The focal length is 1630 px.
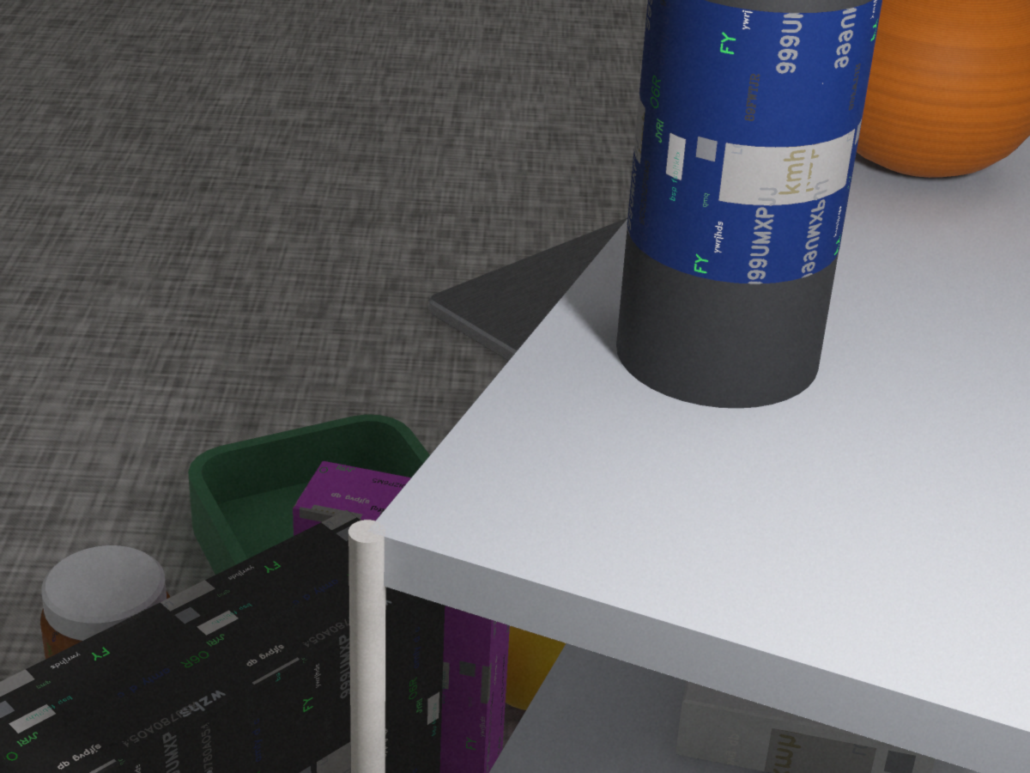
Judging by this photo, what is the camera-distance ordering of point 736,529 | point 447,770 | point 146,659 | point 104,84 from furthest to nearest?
point 104,84, point 447,770, point 146,659, point 736,529

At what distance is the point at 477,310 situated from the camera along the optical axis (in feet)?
3.879

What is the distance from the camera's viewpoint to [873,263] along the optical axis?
536 mm

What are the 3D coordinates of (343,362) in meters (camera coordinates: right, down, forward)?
(-0.120, -0.017, 1.137)

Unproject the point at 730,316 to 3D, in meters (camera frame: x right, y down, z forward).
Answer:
(0.059, -0.019, 0.441)

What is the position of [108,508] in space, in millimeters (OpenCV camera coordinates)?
(-246, 73, 983)

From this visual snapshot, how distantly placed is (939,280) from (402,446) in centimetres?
51.8

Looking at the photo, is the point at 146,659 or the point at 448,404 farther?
the point at 448,404

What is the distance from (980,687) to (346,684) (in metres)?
0.292

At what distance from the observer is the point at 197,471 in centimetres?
95.2

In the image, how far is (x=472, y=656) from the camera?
0.705 m

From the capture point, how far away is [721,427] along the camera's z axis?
0.449 metres

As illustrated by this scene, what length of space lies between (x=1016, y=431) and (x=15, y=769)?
32.9 cm

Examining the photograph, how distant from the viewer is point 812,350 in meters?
0.461

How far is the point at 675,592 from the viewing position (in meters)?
0.388

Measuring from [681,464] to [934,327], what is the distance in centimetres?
11.6

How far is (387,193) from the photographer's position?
1.366 meters

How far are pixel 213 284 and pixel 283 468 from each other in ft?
0.891

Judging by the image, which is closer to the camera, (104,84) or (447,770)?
(447,770)

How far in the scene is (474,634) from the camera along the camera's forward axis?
27.47 inches

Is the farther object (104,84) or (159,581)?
(104,84)

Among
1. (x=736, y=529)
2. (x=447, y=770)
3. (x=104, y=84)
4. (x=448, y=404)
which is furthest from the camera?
(x=104, y=84)

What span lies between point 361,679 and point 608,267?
169 millimetres
